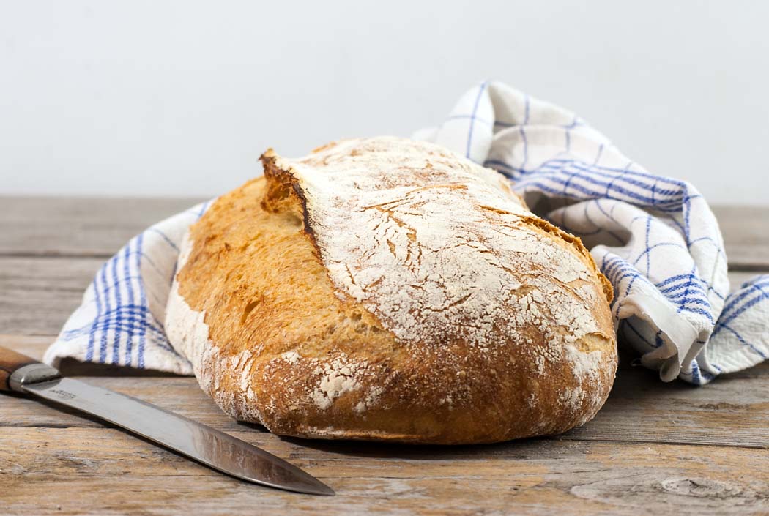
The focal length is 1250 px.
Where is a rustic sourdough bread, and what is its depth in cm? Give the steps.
Location: (389, 301)
Edge pixels: (178, 273), (614, 337)
Span in pixels = √((614 − 178)² + (337 − 273)²) = 441 px
Actual span ≈ 22.0 cm
Depth = focal length × actual span / span in pixels = 1250 × 22.0 / 441 = 62.4 cm
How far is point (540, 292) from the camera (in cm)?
61.6
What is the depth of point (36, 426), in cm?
65.9
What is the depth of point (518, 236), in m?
0.64
